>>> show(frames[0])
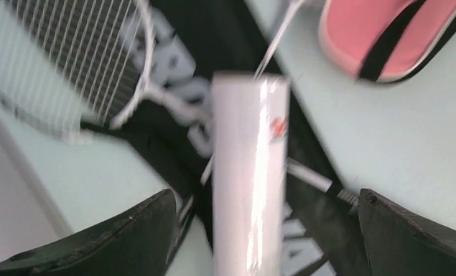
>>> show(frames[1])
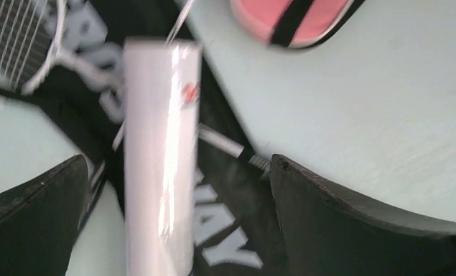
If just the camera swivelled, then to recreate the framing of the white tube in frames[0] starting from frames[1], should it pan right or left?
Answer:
left
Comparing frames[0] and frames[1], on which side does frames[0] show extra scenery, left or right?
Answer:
left
